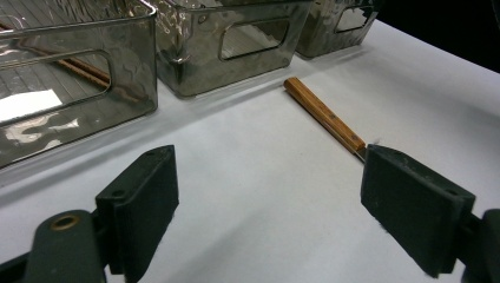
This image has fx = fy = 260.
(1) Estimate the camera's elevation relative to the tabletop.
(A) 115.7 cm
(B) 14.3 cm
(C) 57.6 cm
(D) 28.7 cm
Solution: (B)
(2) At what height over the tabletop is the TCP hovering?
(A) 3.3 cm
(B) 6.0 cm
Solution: (B)
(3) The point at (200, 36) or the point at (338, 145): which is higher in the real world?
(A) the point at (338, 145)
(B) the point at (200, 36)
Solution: (B)
